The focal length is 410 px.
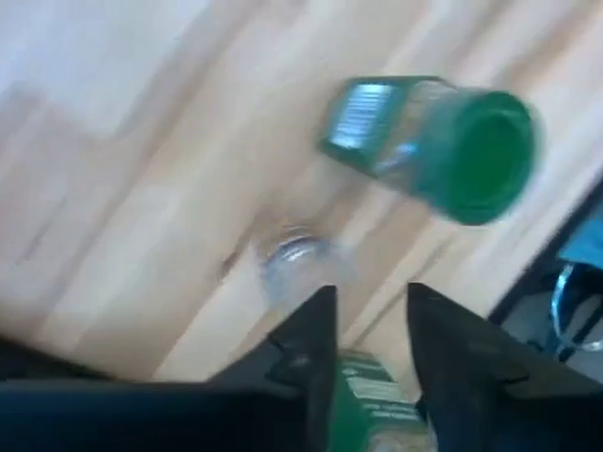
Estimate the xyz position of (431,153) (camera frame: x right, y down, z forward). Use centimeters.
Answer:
(4.3, -2.4, 13.0)

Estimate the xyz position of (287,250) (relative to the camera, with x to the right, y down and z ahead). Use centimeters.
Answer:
(-0.8, 1.5, 24.9)

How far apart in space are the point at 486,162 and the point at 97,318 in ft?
0.70

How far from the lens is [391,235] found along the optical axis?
0.27 m

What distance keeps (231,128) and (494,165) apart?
0.14 m

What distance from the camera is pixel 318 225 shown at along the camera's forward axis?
248 mm

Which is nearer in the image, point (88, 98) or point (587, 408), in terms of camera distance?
point (587, 408)

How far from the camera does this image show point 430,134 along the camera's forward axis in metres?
0.13

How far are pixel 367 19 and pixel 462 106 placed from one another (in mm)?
115

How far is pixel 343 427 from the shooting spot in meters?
0.23

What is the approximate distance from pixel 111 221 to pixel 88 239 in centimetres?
1.5

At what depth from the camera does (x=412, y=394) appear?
320mm

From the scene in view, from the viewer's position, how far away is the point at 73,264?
0.22 metres

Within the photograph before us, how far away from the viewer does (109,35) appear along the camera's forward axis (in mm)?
188

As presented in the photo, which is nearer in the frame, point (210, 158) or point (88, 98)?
point (88, 98)

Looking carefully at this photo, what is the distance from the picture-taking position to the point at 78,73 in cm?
19.0

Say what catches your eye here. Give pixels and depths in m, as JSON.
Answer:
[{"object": "jar", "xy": [366, 396], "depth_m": 0.233}]

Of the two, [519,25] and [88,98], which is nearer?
[88,98]
